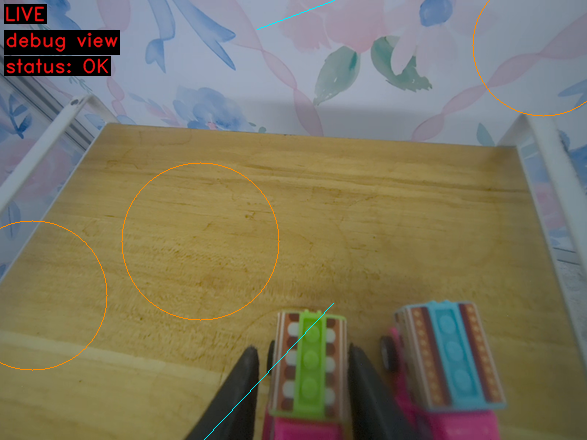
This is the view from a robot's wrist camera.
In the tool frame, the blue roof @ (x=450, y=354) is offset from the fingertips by 4.8 centimetres right, 1.6 centimetres up and 1.0 centimetres back.
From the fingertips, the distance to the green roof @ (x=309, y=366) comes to 1.7 centimetres.
